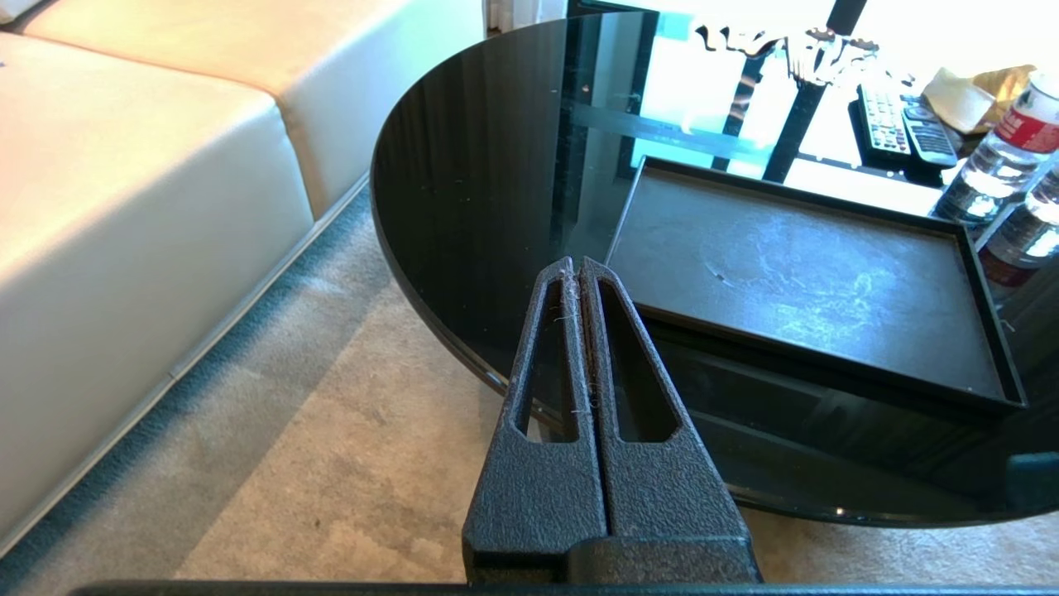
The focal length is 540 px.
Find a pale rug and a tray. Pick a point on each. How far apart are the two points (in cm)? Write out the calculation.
Pale rug: at (292, 474), depth ≈ 83.8 cm
Tray: at (817, 278), depth ≈ 53.0 cm
Offset across the image ≈ 71.0 cm
Depth offset = 83.8 − 53.0 = 30.8 cm
Total distance = √(offset across the image² + depth offset²) = √(71.0² + 30.8²) = 77.4 cm
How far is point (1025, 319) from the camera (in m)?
0.508
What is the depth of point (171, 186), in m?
0.688
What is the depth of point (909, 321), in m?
0.495
